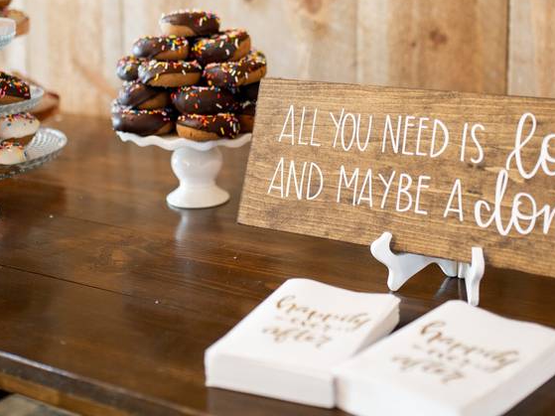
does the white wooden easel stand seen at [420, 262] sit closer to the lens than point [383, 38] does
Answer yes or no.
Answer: yes
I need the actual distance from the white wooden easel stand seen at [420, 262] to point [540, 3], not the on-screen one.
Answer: I get 0.54 m.
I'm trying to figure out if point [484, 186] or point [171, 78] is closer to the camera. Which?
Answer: It looks like point [484, 186] is nearer.
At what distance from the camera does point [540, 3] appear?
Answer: Depth: 1.76 m.
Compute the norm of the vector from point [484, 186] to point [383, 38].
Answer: Estimated: 0.65 m.
